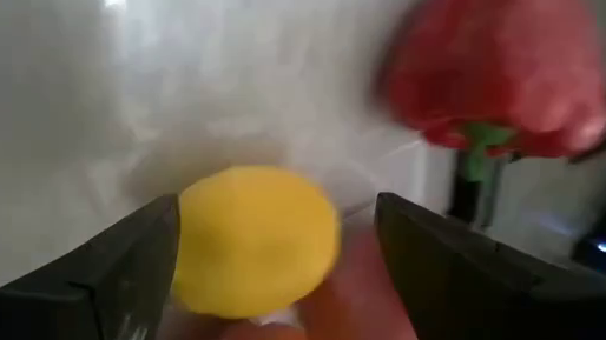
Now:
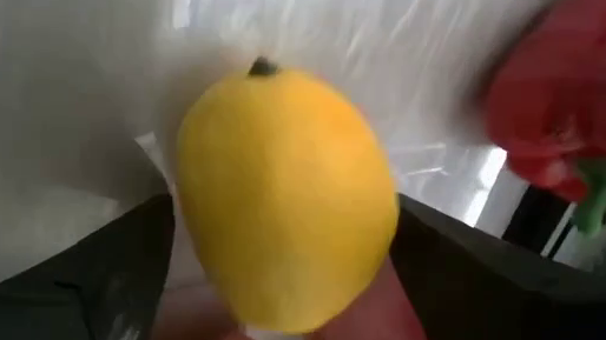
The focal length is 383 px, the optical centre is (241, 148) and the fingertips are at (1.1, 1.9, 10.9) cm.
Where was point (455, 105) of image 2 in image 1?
[363, 100]
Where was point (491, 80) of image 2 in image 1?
[383, 77]
